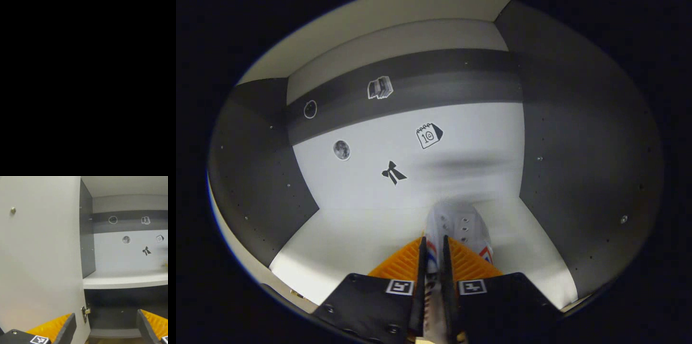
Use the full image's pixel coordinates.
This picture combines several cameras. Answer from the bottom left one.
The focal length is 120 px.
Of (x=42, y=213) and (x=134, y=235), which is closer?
(x=42, y=213)

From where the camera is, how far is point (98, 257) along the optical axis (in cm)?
63.9

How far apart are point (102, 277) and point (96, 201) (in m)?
0.494

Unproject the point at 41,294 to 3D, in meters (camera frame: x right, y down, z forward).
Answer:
(-0.073, 0.065, 0.184)

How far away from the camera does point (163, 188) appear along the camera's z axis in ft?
1.465

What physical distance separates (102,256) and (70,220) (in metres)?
0.368

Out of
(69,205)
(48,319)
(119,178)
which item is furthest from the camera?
(119,178)

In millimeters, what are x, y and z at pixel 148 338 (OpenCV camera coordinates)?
(56, 87, 77)

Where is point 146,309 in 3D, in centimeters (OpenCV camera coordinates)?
(27.5, 26.9, 45.1)

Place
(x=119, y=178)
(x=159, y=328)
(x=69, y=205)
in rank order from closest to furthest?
(x=159, y=328)
(x=69, y=205)
(x=119, y=178)

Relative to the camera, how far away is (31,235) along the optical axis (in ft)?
0.549

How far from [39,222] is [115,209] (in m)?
0.536

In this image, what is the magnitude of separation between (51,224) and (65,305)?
20.2 centimetres

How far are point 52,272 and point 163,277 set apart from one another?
1.050 feet

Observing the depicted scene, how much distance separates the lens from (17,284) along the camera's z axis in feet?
0.450

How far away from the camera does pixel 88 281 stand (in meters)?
0.402

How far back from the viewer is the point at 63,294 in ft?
0.821

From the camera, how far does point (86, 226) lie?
0.506m

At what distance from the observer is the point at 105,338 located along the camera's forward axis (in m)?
0.330

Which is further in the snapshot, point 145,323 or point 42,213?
point 42,213

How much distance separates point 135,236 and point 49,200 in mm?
505

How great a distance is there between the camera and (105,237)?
61.9 centimetres

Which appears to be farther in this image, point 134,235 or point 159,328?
point 134,235
